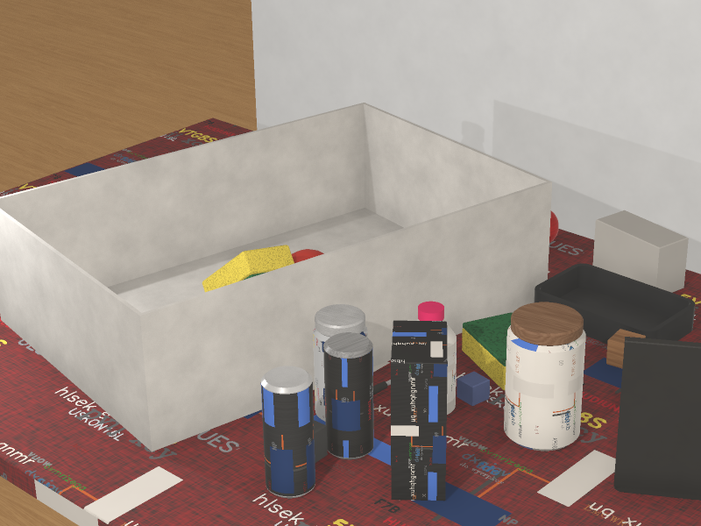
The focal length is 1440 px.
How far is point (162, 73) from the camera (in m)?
5.414
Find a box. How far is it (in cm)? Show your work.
Pixel: (419, 410)
Edge pixels: (419, 321), (419, 500)
Apparent size = 500 - 321 = 179 px
Actual size ≈ 18.7 cm
Distance = focal length · actual size / apparent size = 1440 · 18.7 / 179 = 150.4 cm
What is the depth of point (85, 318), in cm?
164.8
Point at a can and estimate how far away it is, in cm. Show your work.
Pixel: (288, 431)
Edge pixels: (286, 365), (290, 497)
Apparent size = √((290 - 286)² + (497 - 365)²) = 132 px
Actual size ≈ 14.0 cm
Distance = focal length · actual size / apparent size = 1440 · 14.0 / 132 = 152.7 cm
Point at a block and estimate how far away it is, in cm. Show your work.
Pixel: (473, 388)
Edge pixels: (456, 388), (489, 388)
Apparent size = 489 - 456 = 33 px
Actual size ≈ 3.8 cm
Distance = focal length · actual size / apparent size = 1440 · 3.8 / 33 = 165.8 cm
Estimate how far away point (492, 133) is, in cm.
231.0
